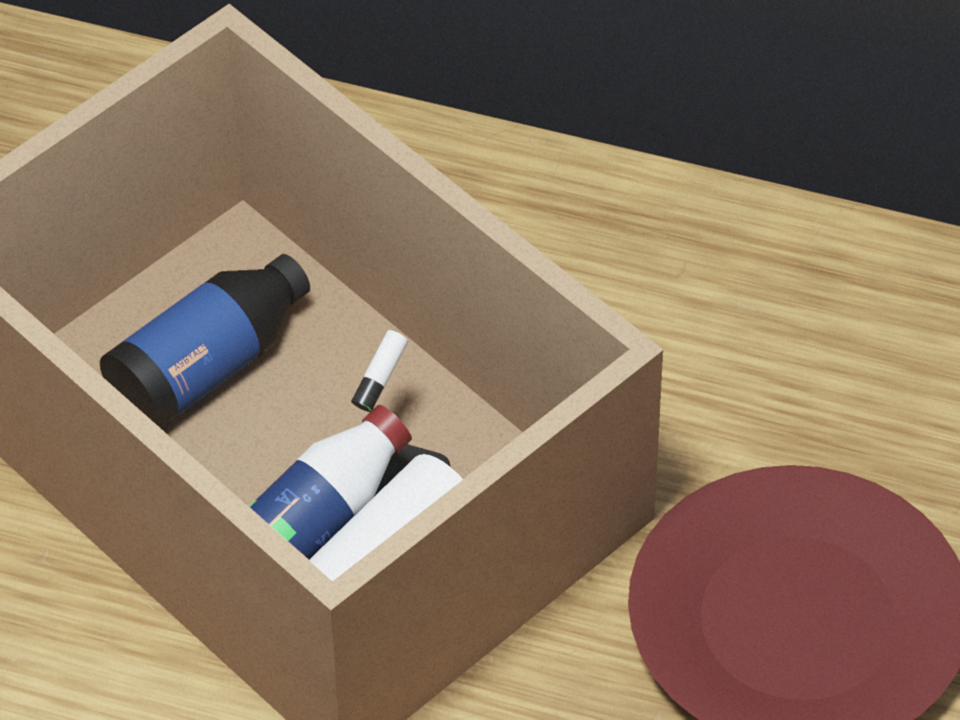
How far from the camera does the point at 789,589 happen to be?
2206 mm

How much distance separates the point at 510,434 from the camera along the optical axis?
228.0cm

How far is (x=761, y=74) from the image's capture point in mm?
2539

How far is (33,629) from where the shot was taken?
2197mm

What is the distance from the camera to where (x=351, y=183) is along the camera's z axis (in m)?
2.261

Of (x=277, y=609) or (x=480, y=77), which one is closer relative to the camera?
(x=277, y=609)

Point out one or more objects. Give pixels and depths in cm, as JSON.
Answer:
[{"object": "plate", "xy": [797, 600], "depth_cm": 220.1}, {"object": "bottle", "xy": [204, 338], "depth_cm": 226.0}]

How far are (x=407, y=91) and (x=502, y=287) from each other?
0.513 m

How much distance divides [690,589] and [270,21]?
0.659 meters

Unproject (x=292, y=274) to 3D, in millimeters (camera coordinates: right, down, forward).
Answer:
(-119, -54, 2306)

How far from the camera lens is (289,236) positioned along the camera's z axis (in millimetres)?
2376

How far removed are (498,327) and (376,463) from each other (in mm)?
113

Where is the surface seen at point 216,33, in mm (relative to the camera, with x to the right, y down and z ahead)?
(-163, -203, 2262)

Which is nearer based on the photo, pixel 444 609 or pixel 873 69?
pixel 444 609

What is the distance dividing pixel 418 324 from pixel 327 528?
183mm

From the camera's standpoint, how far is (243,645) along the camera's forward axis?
2138 mm

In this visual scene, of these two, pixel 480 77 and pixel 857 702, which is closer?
pixel 857 702

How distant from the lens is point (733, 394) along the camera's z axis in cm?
230.1
